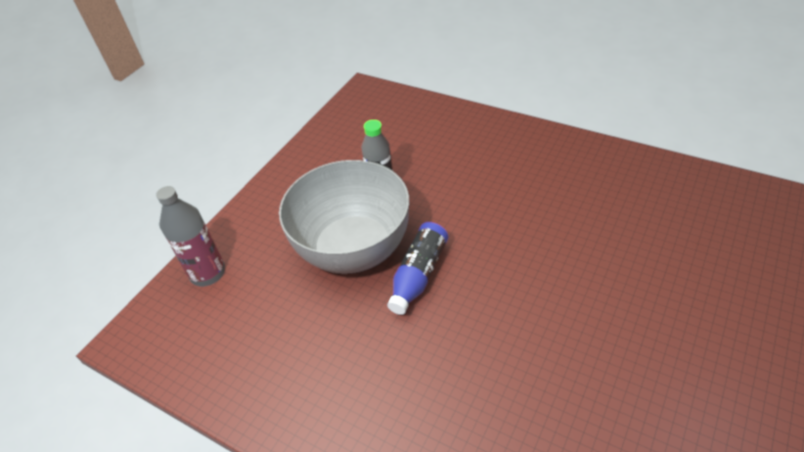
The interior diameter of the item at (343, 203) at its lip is 0.22 m.
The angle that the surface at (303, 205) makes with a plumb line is 20°.
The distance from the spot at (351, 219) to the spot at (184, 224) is 0.31 m.
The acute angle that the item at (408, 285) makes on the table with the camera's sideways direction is 67°.
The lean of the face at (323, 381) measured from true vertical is 90°.
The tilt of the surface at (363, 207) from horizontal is 47°.
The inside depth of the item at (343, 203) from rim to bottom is 0.10 m.
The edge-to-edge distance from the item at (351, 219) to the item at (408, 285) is 0.02 m.
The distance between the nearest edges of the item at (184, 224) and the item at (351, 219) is 0.12 m.
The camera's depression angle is 47°.
